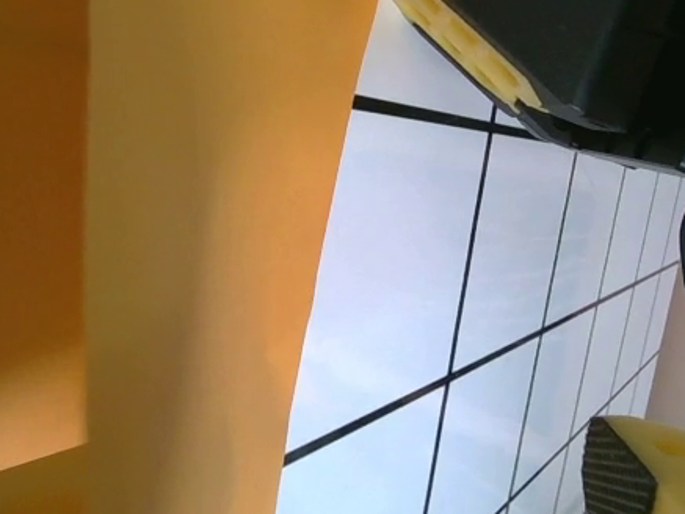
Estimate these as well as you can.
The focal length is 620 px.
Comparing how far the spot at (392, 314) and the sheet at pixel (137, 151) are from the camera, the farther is the spot at (392, 314).
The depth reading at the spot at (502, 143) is 24 cm.
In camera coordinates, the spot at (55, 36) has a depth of 10 cm.
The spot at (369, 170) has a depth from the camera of 18 cm.
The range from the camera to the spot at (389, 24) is 17 cm.
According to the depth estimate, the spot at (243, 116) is 14 cm from the camera.
